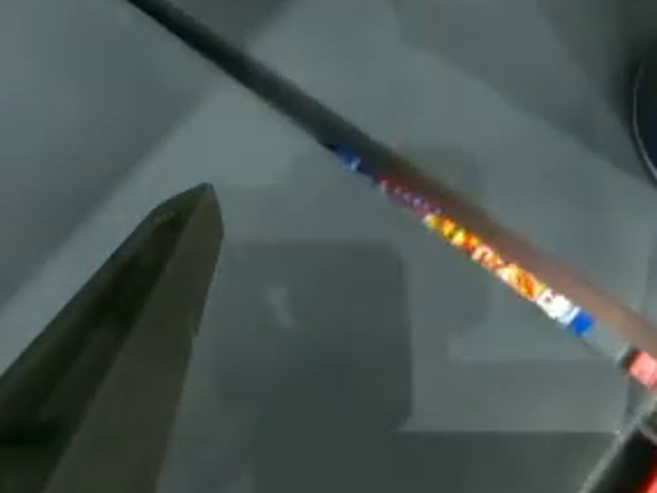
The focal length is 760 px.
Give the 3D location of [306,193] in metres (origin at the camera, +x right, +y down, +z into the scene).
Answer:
(-0.004, -0.012, 0.187)

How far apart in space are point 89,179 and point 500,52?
106mm

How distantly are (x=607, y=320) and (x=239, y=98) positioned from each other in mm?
106

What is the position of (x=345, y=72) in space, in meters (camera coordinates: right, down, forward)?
(0.005, -0.044, 0.197)

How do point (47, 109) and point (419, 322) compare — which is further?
point (47, 109)

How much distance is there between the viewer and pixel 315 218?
0.604 ft

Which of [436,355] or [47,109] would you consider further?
[47,109]

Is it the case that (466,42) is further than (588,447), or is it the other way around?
(466,42)

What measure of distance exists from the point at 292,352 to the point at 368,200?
0.040 m

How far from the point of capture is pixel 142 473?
10.0 cm

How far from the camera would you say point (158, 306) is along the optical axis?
4.16 inches

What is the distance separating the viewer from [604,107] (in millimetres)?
179

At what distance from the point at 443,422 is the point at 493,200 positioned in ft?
0.173

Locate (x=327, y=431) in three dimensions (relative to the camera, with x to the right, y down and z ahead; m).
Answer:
(0.000, 0.040, 0.166)

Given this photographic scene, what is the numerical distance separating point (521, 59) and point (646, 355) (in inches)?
3.13

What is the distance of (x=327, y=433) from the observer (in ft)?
0.544

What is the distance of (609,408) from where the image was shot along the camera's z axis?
0.506 feet

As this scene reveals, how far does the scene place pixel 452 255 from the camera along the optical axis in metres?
0.174

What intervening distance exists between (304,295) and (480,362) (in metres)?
0.043

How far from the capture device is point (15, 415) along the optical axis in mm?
88

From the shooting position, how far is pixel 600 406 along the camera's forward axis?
155 mm
